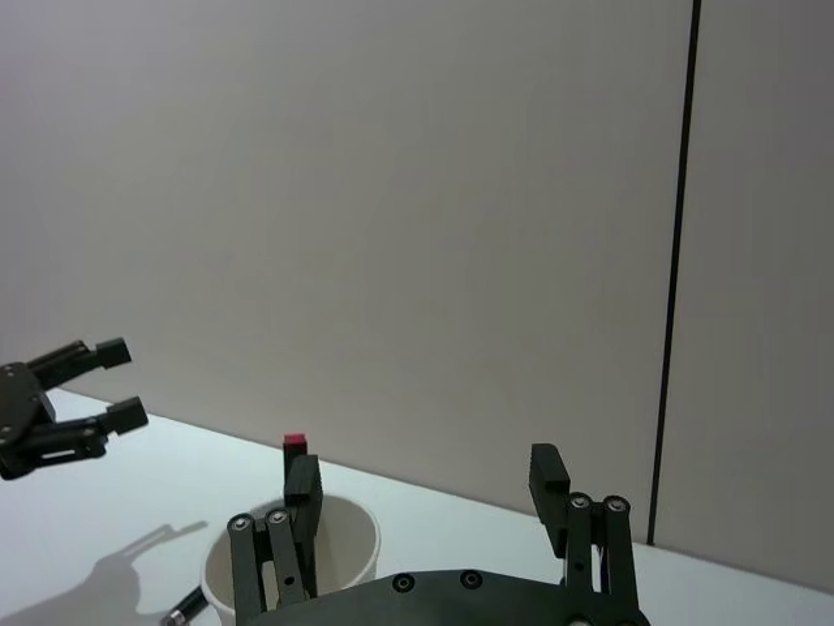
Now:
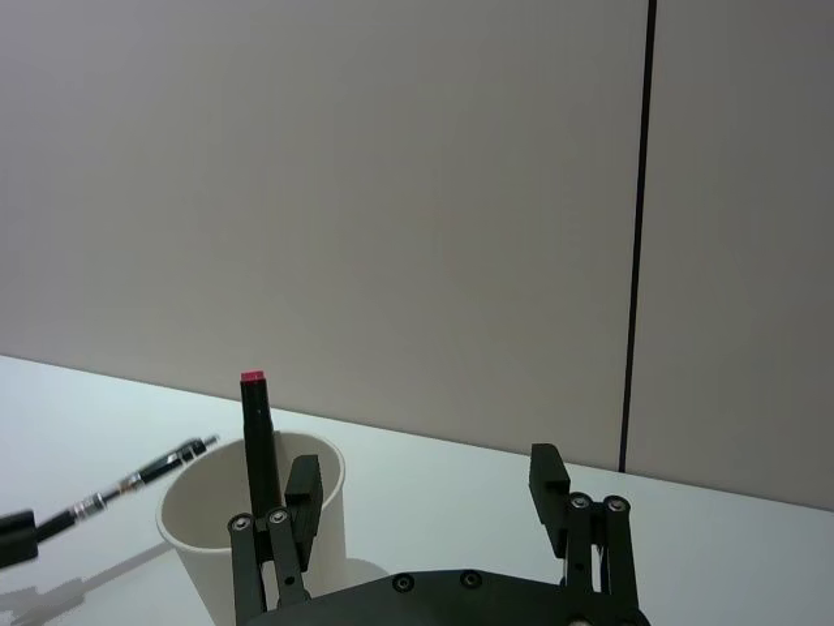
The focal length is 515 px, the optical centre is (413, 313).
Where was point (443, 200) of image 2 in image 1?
[482, 274]
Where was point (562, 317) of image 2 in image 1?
[594, 390]
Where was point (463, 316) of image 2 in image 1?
[498, 382]
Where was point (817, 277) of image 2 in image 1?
out of view
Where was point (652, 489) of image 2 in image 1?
[683, 565]
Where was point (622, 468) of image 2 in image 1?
[650, 541]
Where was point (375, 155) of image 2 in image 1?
[420, 231]
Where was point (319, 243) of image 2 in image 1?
[363, 306]
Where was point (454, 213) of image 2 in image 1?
[492, 287]
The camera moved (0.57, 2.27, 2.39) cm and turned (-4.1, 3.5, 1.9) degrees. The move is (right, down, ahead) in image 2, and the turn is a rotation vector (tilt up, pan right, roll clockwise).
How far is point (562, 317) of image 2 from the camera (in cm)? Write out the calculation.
Same point in image 1: (594, 390)
Lens distortion: small
Corrected for the turn = (594, 390) rotated by (4.1, -3.5, -1.9) degrees = (560, 346)
Parallax in y = 346 − 317 = 29 px
Pixels from centre = 346 − 313 = 33 px
Depth = (focal length × move down − pixels from centre × move ahead) ÷ parallax = (515 × 2.27 − 33 × 2.39) ÷ 29 = (1169.05 − 78.87) ÷ 29 = 1090.18 ÷ 29 = 37.6 cm
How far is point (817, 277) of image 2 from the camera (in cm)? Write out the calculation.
Same point in image 1: out of view, so can't triangulate
Estimated depth ≈ 28.8 cm
